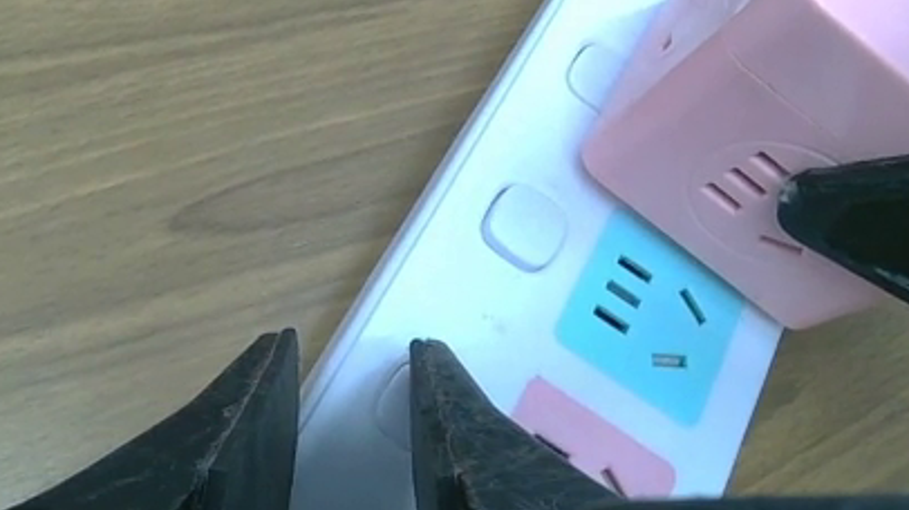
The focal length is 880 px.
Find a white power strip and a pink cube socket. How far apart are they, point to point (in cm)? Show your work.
White power strip: pixel (585, 323), depth ≈ 16.7 cm
Pink cube socket: pixel (898, 10), depth ≈ 12.5 cm
Gap in the image plane ≈ 6.0 cm
Depth gap = 16.7 − 12.5 = 4.2 cm
Total distance = √(gap in the image plane² + depth gap²) = √(6.0² + 4.2²) = 7.3 cm
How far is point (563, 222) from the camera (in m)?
0.173
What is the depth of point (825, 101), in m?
0.131
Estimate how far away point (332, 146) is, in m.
0.198
